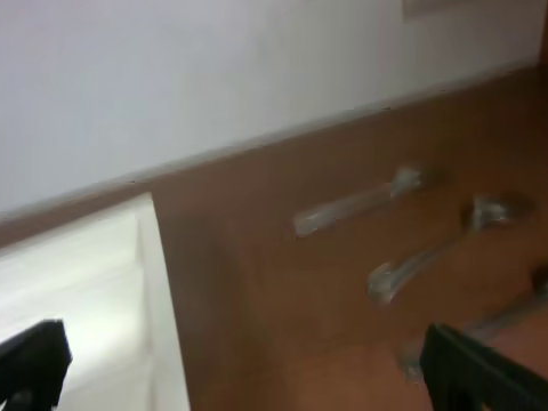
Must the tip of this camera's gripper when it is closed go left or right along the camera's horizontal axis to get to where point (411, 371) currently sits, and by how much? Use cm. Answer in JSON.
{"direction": "right", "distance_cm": 9.9}

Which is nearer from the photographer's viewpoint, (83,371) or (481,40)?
(83,371)

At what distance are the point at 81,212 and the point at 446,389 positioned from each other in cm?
56.7

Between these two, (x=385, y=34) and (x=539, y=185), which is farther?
(x=385, y=34)

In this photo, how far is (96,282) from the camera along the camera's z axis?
38.6 centimetres

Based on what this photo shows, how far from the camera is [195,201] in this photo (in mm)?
500

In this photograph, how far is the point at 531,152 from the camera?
440 mm

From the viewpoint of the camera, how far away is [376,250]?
355 mm

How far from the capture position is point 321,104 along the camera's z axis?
610mm

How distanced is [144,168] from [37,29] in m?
0.245

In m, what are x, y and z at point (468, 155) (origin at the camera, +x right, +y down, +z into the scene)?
(0.230, -0.059, 0.460)

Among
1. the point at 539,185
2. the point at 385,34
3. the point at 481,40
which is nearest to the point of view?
the point at 539,185

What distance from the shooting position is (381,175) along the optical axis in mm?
462

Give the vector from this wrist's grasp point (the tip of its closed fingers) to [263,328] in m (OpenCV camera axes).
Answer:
(-0.001, 0.066, 0.210)

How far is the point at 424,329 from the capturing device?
27.8 cm

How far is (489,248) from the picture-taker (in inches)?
13.08

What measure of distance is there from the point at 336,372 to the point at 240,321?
91 mm

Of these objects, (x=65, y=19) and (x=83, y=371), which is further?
(x=65, y=19)

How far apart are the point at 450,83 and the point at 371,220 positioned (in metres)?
0.380

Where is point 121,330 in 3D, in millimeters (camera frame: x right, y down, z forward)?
(-139, 114, 325)

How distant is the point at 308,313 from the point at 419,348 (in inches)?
3.33

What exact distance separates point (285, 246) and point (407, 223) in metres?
0.122

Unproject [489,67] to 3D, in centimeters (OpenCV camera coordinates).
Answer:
(35.3, -22.7, 63.9)

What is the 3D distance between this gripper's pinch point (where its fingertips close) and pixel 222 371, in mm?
207

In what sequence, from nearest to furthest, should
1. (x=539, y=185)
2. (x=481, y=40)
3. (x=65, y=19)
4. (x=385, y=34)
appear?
(x=539, y=185), (x=65, y=19), (x=385, y=34), (x=481, y=40)

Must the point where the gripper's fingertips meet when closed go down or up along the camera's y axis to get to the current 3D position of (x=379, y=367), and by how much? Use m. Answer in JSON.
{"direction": "down", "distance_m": 0.076}

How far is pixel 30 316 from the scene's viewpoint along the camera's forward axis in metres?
0.360
